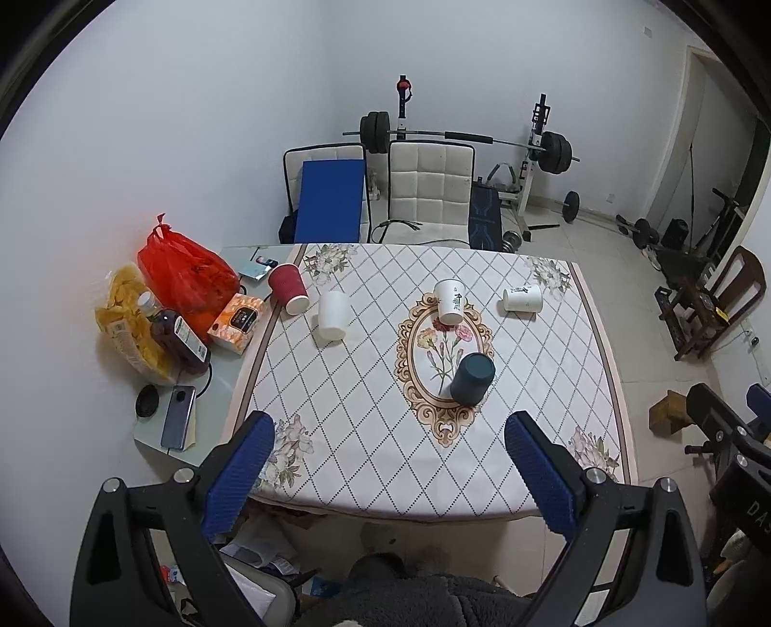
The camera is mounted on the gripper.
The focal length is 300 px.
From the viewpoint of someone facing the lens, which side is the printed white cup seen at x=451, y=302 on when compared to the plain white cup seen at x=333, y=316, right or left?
left

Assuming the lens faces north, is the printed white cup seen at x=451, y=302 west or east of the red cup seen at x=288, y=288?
east

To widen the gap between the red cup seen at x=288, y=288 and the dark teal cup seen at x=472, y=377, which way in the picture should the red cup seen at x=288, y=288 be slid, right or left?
left

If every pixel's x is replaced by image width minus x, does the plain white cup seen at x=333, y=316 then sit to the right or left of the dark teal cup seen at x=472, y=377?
right

